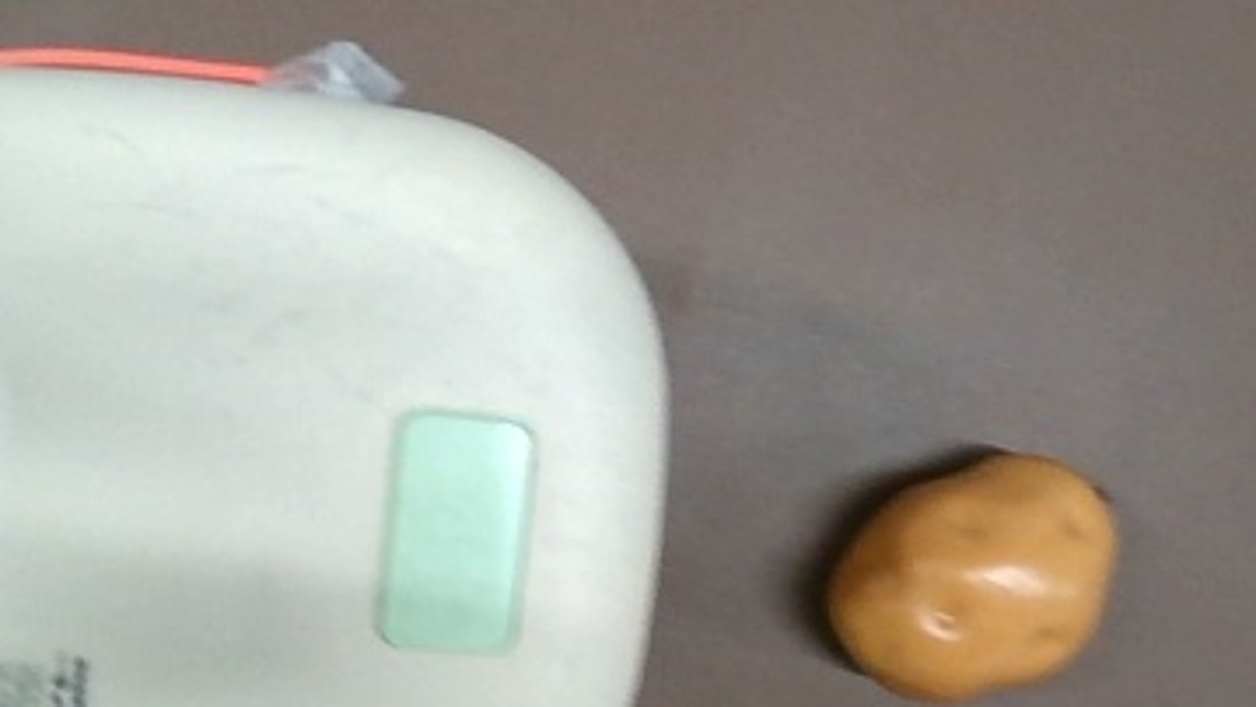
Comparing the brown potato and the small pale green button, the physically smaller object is the small pale green button.
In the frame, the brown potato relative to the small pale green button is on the right.
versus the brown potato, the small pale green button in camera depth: closer
